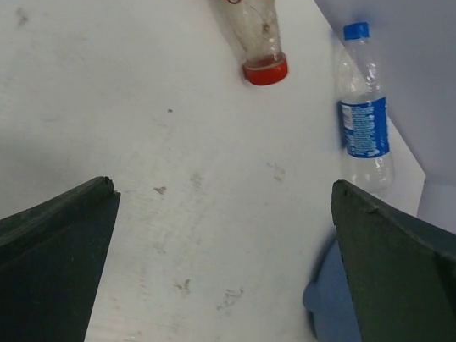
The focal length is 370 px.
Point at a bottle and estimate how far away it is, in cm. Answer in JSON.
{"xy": [367, 161], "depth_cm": 49.3}
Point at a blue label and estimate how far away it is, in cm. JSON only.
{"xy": [362, 116], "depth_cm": 46.2}
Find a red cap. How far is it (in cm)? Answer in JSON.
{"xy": [262, 76], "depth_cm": 34.0}
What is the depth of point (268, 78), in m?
0.340
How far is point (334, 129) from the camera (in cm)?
49.5
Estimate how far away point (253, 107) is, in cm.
37.4
